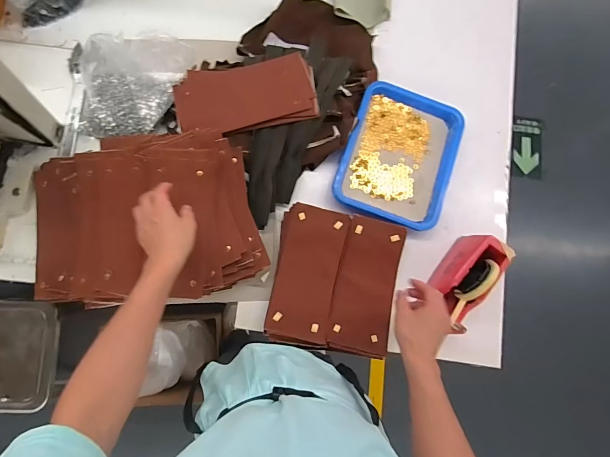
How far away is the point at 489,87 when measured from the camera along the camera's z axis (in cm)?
83.6

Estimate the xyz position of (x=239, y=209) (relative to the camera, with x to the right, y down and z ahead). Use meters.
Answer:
(-0.128, -0.037, 0.662)

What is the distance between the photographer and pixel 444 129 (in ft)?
2.542

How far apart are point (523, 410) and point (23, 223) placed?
2227mm

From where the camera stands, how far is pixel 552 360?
70.26 inches

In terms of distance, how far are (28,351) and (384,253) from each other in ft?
3.077

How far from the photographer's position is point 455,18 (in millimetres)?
866

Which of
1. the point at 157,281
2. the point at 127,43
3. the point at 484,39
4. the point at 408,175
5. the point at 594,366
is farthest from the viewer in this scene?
the point at 594,366

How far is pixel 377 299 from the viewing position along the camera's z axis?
2.265ft

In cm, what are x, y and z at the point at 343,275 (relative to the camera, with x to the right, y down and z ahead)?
(7.2, 9.1, 69.2)

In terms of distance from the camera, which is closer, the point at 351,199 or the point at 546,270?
the point at 351,199

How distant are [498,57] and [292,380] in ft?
2.669

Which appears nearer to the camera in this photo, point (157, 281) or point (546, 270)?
point (157, 281)

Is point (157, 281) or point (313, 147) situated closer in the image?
point (157, 281)

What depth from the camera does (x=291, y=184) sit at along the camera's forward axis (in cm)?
71.6

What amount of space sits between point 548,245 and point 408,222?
130.2cm

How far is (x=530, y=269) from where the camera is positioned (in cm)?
178.1

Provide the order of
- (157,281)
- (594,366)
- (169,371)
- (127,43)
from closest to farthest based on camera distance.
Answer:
(157,281), (127,43), (169,371), (594,366)

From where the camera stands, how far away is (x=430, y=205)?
2.413 feet

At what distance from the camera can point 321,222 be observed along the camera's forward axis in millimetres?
688

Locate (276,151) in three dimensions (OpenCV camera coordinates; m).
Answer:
(-0.058, -0.154, 0.697)

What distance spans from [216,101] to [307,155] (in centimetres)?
20.7

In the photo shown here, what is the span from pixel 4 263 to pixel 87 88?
0.392 meters
